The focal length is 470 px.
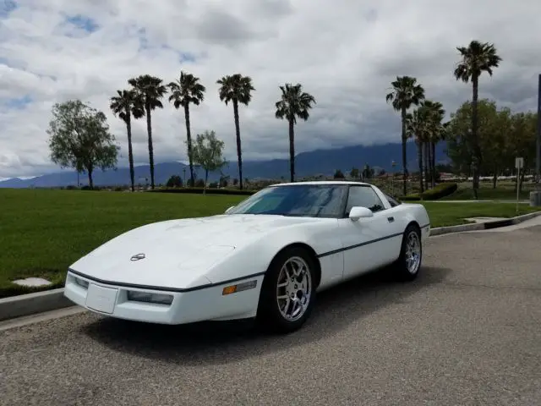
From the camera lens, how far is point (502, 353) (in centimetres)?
349

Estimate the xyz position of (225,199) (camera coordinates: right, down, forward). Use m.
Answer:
(-2.58, -0.22, 26.73)

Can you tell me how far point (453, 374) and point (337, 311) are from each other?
5.35 feet

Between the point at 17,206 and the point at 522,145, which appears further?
the point at 522,145

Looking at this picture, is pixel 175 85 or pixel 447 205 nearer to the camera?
pixel 447 205

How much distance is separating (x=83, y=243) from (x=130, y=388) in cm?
532

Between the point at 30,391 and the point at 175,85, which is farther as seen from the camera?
the point at 175,85

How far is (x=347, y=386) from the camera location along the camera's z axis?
9.64 feet

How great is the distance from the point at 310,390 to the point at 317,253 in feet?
5.12

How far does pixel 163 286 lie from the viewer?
3330 mm

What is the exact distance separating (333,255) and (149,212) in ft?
33.5

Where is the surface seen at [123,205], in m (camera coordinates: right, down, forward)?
(-5.37, 0.11, 17.16)

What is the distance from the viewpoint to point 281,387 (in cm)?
293

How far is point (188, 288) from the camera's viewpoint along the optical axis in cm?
328

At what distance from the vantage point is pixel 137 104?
186 ft

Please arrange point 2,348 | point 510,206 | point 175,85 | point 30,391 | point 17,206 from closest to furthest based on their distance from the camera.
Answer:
point 30,391
point 2,348
point 17,206
point 510,206
point 175,85

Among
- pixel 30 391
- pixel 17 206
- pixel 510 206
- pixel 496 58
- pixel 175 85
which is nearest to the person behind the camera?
pixel 30 391

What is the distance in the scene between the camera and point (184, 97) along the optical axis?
55.9 m

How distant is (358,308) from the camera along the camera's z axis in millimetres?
4766

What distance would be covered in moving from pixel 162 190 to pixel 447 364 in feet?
154

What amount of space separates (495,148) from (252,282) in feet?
201

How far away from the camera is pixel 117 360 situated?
340 centimetres

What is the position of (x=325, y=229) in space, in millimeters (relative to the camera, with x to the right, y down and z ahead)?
(527, 253, 4461)
